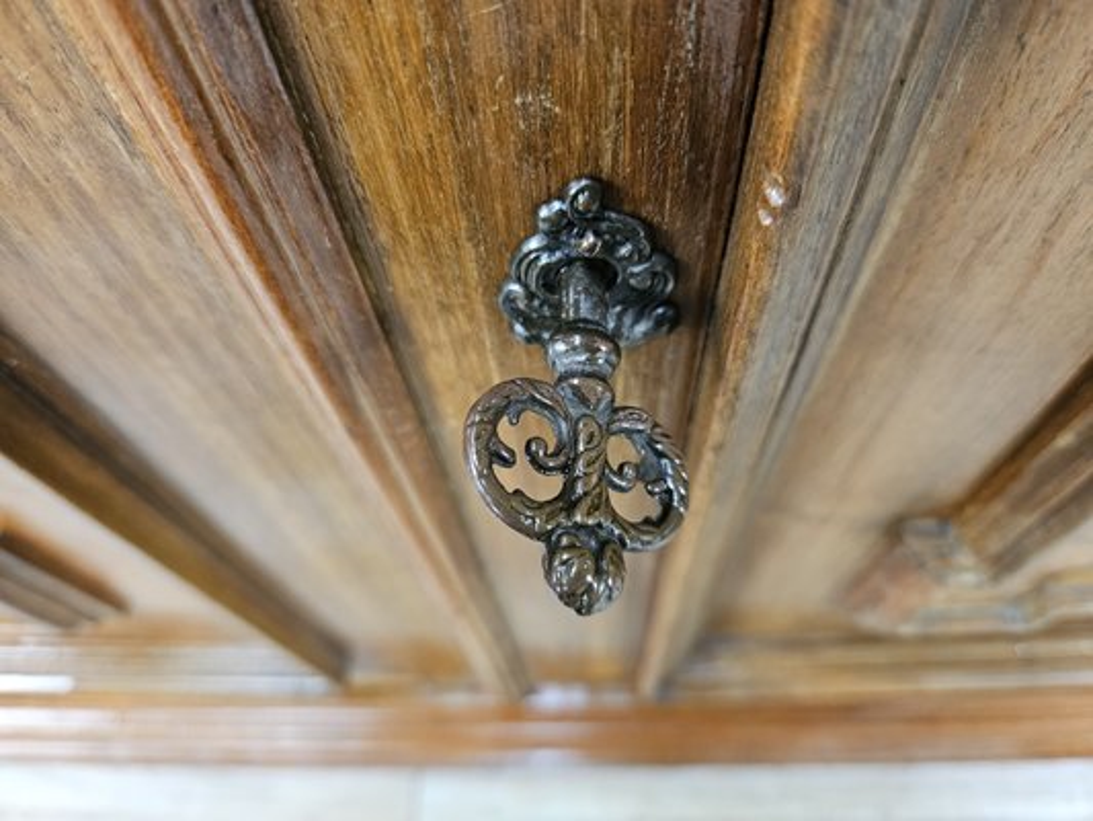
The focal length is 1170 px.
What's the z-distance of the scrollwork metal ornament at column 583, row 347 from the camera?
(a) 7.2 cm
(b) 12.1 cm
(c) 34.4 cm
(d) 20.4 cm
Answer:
d
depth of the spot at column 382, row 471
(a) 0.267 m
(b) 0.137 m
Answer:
a
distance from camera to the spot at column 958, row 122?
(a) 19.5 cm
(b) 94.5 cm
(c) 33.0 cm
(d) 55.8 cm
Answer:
a
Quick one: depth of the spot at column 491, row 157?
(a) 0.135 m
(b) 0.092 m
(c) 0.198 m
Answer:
c
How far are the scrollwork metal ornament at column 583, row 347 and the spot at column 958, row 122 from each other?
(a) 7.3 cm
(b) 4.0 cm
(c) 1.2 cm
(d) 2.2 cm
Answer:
a
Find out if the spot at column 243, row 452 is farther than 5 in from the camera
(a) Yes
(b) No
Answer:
a
